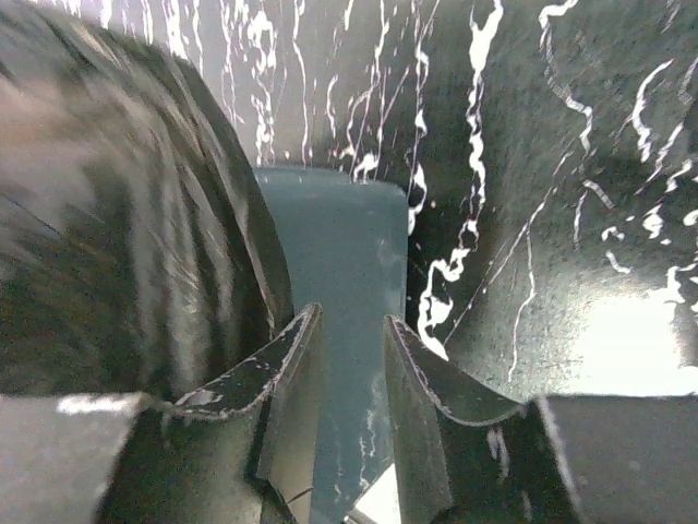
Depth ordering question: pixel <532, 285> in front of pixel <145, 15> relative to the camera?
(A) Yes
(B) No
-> A
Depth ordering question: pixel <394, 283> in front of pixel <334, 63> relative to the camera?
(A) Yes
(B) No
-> A
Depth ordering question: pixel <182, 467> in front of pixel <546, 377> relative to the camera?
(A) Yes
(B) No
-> A
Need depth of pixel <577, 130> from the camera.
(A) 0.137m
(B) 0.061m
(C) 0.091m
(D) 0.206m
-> D
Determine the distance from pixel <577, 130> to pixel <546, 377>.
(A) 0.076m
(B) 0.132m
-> B
